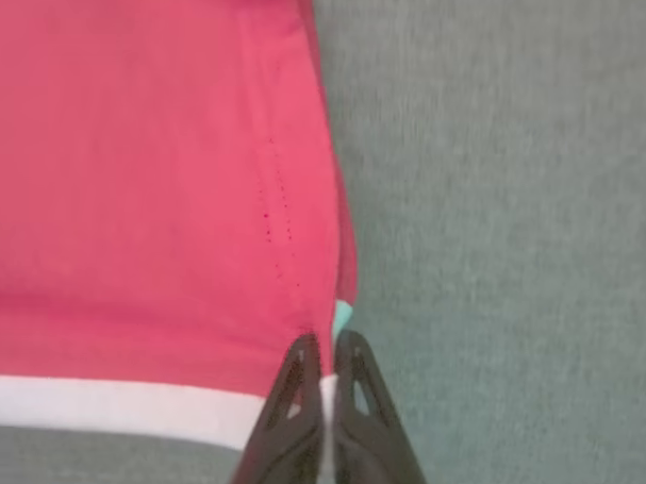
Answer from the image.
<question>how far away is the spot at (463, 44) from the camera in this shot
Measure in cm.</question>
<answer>17.1</answer>
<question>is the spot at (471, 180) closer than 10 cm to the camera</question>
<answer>no</answer>
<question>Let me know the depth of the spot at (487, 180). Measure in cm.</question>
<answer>16.7</answer>
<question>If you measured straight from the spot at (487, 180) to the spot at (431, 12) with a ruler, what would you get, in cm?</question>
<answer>5.5</answer>
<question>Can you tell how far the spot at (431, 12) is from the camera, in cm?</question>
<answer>17.3</answer>
